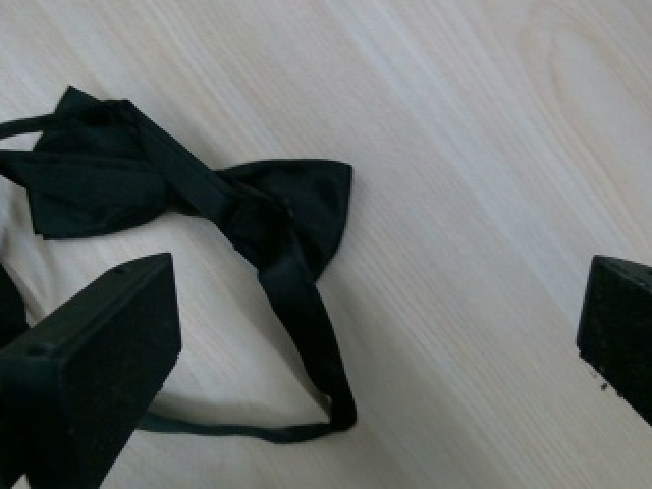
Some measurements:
Which is farther out, the surface at <614, 31> or the surface at <159, 288>?
Answer:
The surface at <614, 31>.
Camera-to-surface at <522, 245> range?
Answer:
16.2 cm.
Is the surface at <113, 424> located more distant from the camera compared to the surface at <382, 418>? Answer yes or no.
Answer:
No.
